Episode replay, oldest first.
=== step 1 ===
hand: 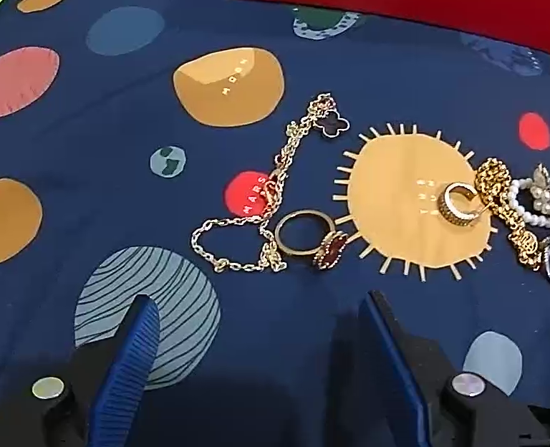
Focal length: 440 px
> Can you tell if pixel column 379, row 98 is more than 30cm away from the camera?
no
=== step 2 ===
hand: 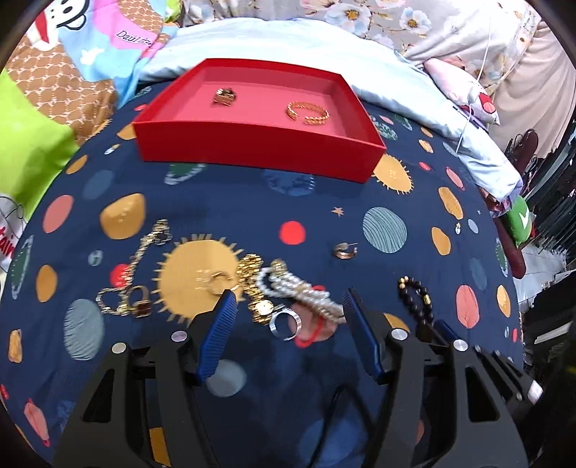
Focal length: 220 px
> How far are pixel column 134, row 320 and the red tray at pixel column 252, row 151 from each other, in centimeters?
around 16.9cm
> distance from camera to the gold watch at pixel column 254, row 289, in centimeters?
around 14.8cm
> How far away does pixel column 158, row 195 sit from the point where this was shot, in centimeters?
around 17.2cm
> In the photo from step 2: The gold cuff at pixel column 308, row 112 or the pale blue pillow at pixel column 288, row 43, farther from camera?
the pale blue pillow
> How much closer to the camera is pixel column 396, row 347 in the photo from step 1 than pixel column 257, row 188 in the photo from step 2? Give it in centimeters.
10.0cm
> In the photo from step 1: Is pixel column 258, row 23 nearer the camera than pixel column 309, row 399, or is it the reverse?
pixel column 309, row 399
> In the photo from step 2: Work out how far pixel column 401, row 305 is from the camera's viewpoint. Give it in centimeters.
around 16.0cm
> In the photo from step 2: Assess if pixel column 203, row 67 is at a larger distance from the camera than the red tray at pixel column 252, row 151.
yes
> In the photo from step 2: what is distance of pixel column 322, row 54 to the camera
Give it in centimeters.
around 44.7cm
